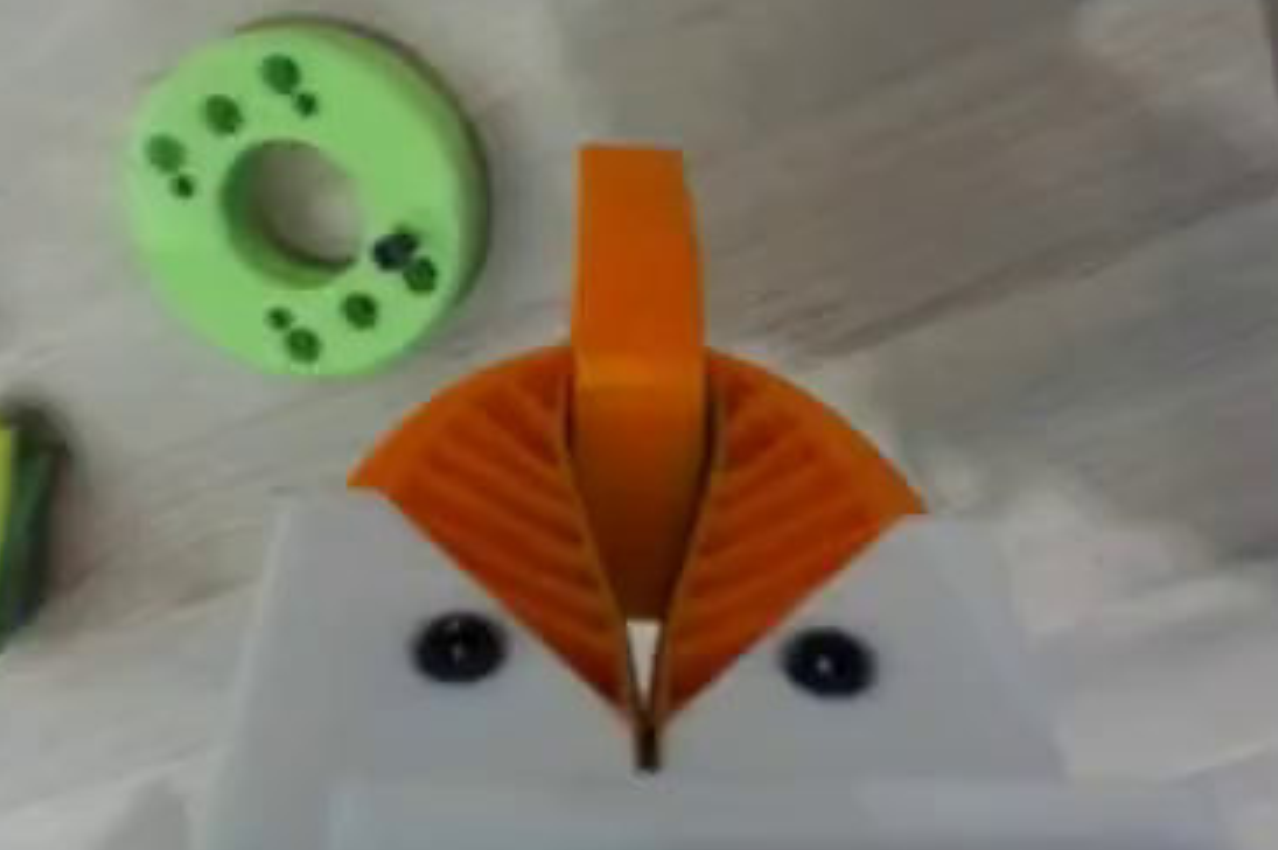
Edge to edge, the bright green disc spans 8.8 cm.
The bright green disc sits 30.9 cm from the camera.
